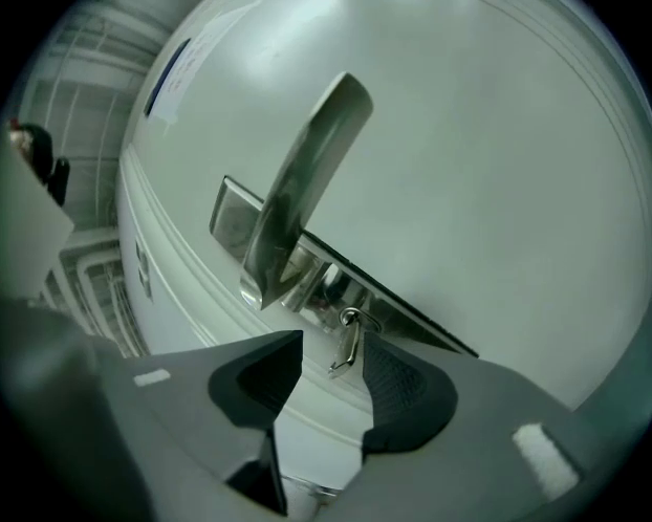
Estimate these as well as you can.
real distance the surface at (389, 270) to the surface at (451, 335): 8.5 cm
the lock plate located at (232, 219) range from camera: 14.7 cm
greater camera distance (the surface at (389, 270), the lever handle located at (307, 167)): the surface at (389, 270)
